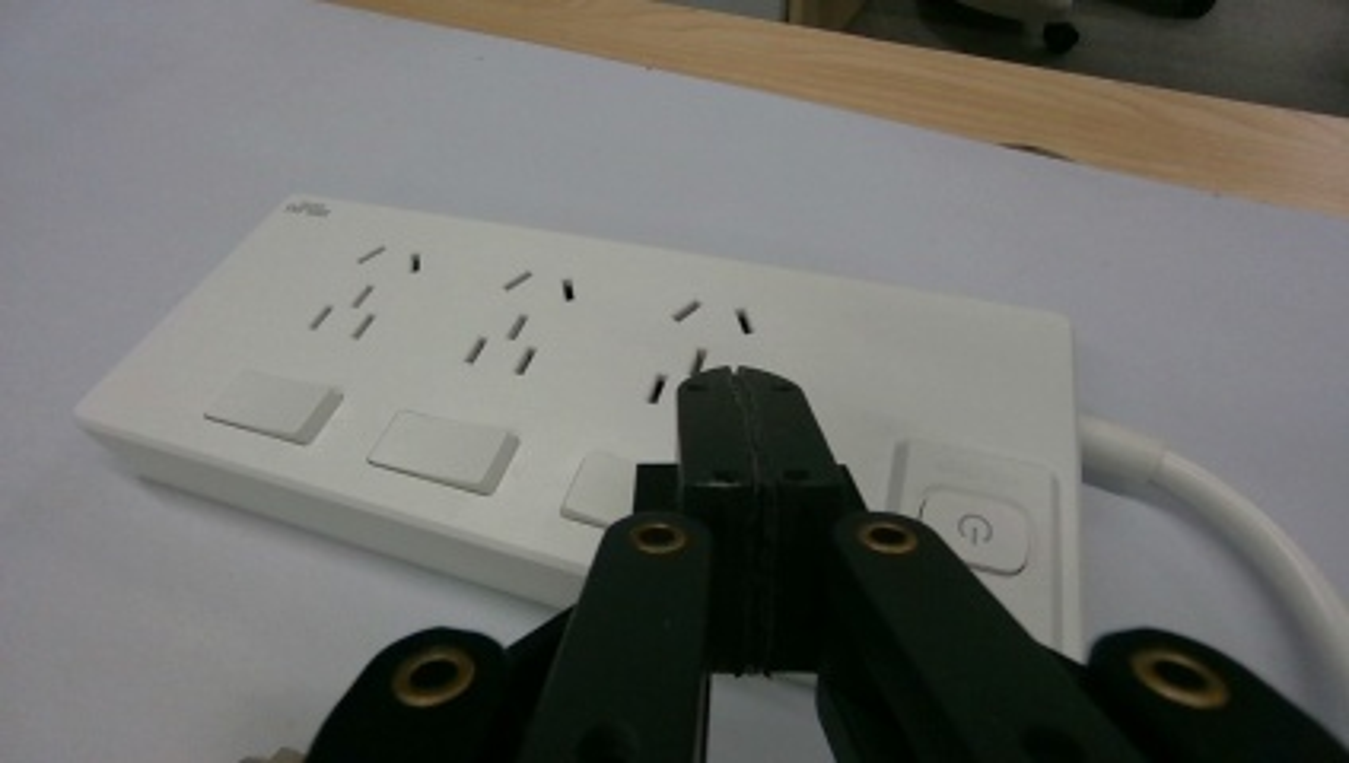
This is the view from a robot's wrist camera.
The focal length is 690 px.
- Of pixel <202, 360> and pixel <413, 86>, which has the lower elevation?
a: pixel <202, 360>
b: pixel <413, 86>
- b
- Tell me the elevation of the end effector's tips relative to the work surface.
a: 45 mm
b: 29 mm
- a
